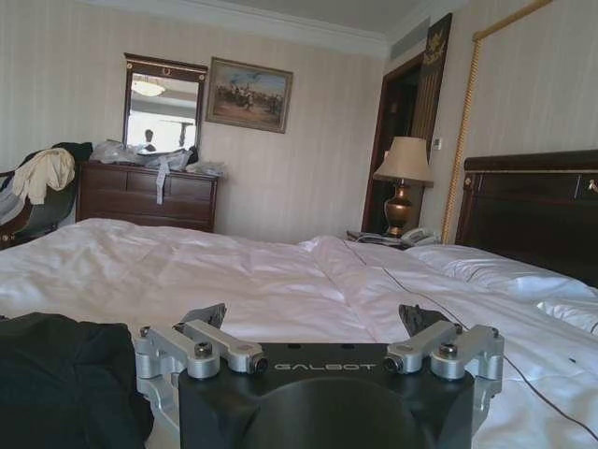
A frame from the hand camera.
Q1. What is the depth separation between point [431, 205] and point [335, 162], the farther of the two?
A1. About 1.22 m.

Q2. What is the depth separation between point [562, 154] and point [432, 183], the farther of the two?
A2. About 1.02 m.

Q3. How far is point [581, 160] from where the picture was taken?
A3. About 1.49 m.

Q4. Tell me how far into the scene point [345, 41] sits, measured from the camera.
A4. About 3.74 m.

Q5. Is the gap between the camera and point [338, 48] smaller than 8 m?
A5. Yep.

